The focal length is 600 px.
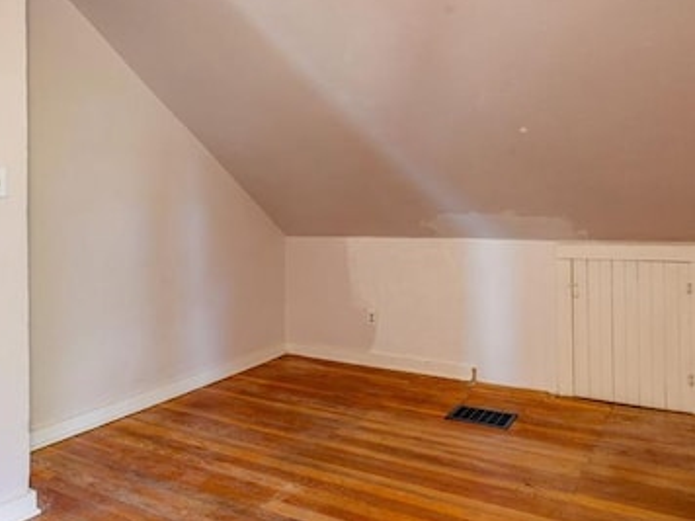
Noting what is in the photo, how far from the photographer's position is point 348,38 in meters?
2.67

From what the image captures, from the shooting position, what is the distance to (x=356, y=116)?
124 inches

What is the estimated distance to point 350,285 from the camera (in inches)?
175

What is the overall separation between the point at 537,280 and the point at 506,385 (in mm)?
700

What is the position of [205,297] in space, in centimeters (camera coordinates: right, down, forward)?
(-93, 23, 388)

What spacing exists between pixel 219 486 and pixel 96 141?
6.01 ft

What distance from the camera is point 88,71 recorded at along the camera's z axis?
118 inches

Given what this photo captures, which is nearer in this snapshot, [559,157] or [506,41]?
[506,41]

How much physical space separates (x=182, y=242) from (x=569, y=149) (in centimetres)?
226

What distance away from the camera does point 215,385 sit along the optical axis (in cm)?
391

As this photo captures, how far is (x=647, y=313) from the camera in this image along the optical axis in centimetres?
355

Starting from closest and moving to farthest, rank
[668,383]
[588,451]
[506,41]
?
[506,41] < [588,451] < [668,383]

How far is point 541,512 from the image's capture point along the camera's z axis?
2402 millimetres

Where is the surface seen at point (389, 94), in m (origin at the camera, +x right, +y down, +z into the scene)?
(0.20, -0.83, 2.93)

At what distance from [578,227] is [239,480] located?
233cm

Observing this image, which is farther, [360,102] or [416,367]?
[416,367]

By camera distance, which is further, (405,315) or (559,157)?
(405,315)

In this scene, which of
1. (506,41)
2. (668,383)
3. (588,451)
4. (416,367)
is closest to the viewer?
(506,41)

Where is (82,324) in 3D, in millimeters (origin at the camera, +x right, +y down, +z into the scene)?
(-1376, 329, 3063)

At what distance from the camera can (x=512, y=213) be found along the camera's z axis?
3.59 metres

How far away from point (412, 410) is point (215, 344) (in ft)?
4.50

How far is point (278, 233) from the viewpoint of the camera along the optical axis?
4582mm

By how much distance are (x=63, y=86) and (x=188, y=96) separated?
0.69m
